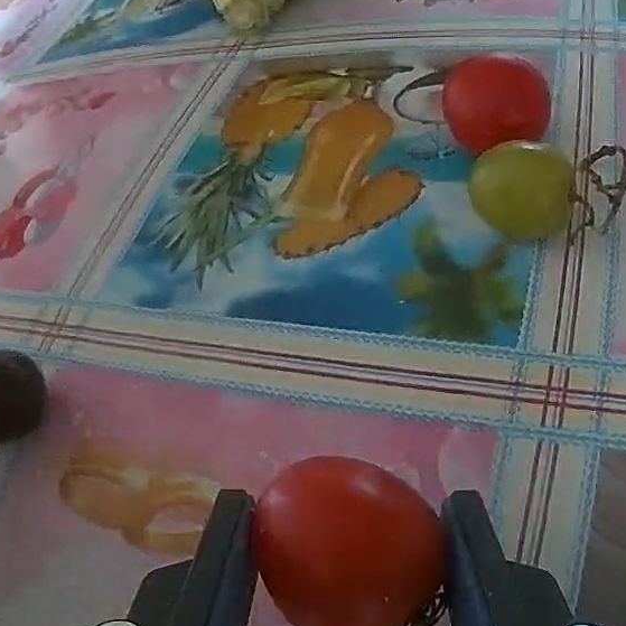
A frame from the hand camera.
Q1. When the red round fruit located at (348, 551) is moved to the green fruit located at (523, 181), does it go right or left in the photo?
A1. Right

Q2. The dark round fruit located at (0, 389) doesn't move, so does the red round fruit located at (348, 551) have to travel farther from the camera or closer to the camera to get to it?
A2. Farther

Q3. camera-relative depth of the green fruit located at (523, 181) versus the red round fruit located at (348, 551): closer or farther?
A3. Farther

Q4. Is the dark round fruit located at (0, 389) on the right-hand or left-hand side of the green fruit located at (523, 181) in this picture?
A4. Left

Q5. Hey, quick question: would the red round fruit located at (348, 551) be narrow enough for the gripper if the fingers open to 1 cm? Return a boolean.
A5. False

Q6. Image question: is the red round fruit located at (348, 551) up or down from the dark round fruit located at (0, 389)?
A6. Down

